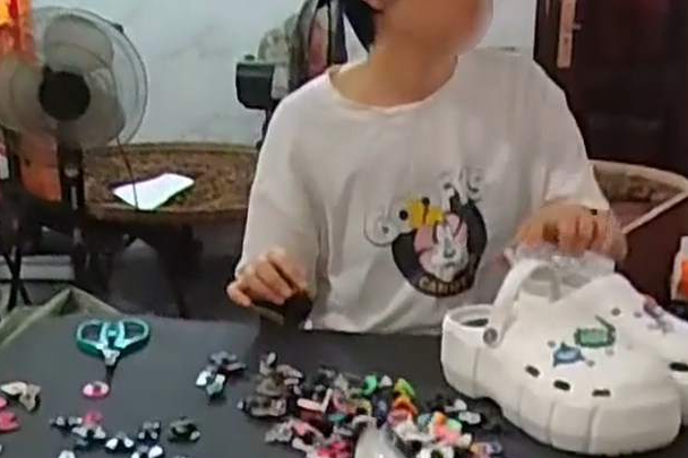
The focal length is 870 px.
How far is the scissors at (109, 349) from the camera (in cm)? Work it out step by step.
Edges: (150, 328), (104, 379)
Physical size across the view ≈ 7.9 cm
Size in the image = √((150 - 104)² + (379 - 328)²) = 69 px
Depth = focal length × physical size / size in the image = 870 × 7.9 / 69 = 99.6 cm
